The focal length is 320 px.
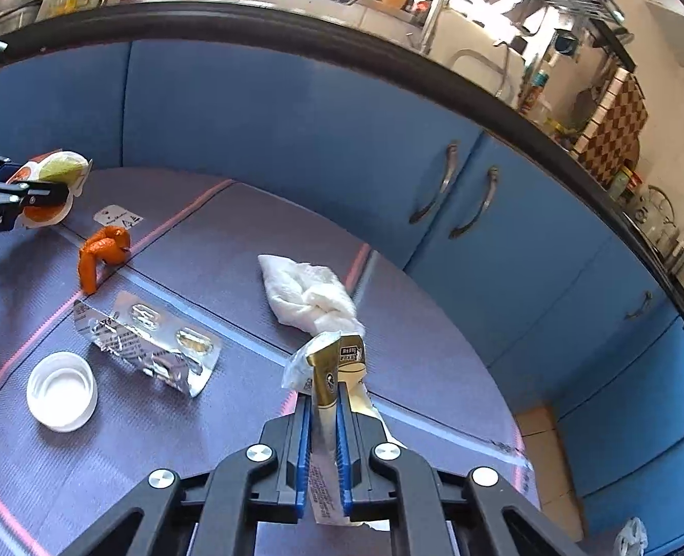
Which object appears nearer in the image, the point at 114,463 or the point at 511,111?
the point at 114,463

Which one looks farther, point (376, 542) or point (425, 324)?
point (425, 324)

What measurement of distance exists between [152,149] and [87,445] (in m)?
0.281

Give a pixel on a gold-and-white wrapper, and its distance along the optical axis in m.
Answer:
(330, 368), 0.104 m

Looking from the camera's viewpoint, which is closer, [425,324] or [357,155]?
[425,324]

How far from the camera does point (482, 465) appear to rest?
6.27 inches

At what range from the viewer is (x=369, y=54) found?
0.782 feet

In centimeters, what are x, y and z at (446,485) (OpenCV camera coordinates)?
(2.8, 5.2, 6.4)

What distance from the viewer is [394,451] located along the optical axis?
0.072 meters

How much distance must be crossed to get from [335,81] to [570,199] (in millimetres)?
368

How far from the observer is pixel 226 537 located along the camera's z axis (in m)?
0.040

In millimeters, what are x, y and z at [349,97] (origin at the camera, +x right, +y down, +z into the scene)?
(9, -172, 266)

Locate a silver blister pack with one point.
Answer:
(148, 340)

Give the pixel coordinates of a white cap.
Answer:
(61,399)

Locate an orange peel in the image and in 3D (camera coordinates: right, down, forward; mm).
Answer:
(103, 252), at (-147, -20, 155)

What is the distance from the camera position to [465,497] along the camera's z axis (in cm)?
5.8

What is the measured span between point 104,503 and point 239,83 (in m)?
0.319

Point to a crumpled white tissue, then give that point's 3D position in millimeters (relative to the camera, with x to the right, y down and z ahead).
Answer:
(306, 294), at (-20, 9, 180)

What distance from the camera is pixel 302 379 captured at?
10.9cm

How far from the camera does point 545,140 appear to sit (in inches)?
12.36

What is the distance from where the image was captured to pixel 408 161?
0.321 m

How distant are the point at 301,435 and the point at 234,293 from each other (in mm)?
132
